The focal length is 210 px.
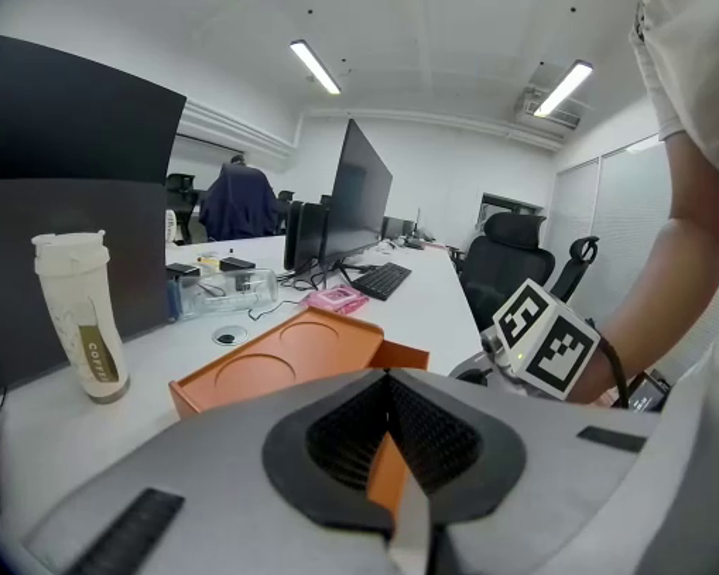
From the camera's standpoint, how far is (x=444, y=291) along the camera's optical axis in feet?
2.754

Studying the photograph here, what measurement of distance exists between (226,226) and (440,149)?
369.0 centimetres

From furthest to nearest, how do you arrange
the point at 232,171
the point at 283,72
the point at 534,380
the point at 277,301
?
the point at 283,72 > the point at 232,171 > the point at 277,301 > the point at 534,380

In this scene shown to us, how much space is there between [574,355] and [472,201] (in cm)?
396.0

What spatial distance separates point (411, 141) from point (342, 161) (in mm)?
3790

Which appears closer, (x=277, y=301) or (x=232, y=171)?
(x=277, y=301)

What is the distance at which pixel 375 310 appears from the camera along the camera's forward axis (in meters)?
0.600

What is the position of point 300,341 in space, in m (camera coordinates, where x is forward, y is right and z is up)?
(0.310, -0.087, -0.079)

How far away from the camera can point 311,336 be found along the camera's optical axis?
12.66 inches

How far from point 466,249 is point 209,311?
3752 mm

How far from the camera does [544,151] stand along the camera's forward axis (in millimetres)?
2478

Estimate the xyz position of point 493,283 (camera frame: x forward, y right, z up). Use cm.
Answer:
(90.5, 64.5, 0.7)

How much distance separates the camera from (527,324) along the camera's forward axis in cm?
14.9

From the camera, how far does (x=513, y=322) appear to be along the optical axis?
17.0 centimetres

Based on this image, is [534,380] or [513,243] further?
[513,243]

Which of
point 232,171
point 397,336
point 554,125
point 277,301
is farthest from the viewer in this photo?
point 554,125

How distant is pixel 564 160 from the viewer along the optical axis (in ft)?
6.826

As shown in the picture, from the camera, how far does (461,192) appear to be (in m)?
3.270

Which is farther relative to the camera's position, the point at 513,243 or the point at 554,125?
the point at 554,125

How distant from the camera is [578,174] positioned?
1786 millimetres

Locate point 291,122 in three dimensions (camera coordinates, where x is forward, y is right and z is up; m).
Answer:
(3.668, -1.555, 3.446)

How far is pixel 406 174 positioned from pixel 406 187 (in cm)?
24.2

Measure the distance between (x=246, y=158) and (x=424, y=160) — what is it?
3.396 m
